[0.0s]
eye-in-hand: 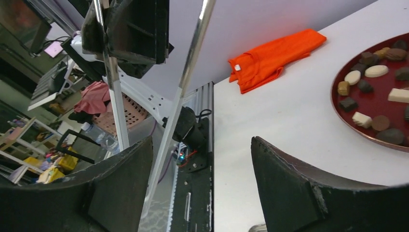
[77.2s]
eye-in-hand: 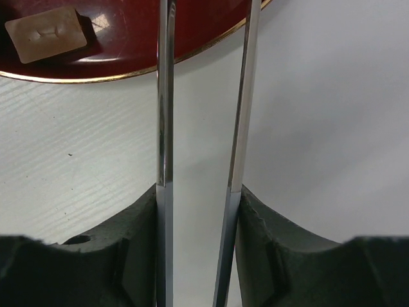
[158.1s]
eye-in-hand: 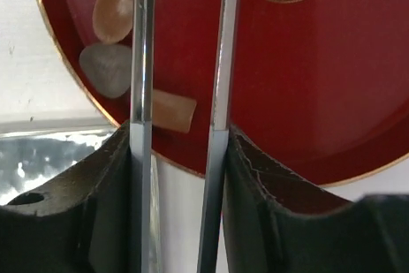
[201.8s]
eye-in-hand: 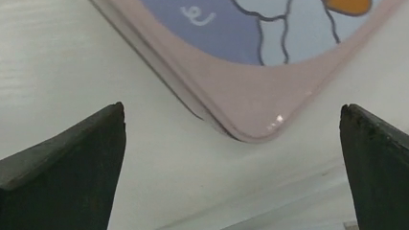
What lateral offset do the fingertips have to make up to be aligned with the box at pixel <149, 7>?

Left: 3.7 cm

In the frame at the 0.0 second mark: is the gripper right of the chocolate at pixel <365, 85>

Nope

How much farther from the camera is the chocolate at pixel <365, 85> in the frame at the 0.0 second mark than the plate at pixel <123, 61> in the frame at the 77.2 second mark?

26.8 cm

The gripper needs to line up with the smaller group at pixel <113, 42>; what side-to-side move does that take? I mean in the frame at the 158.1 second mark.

Left: 3.8 cm

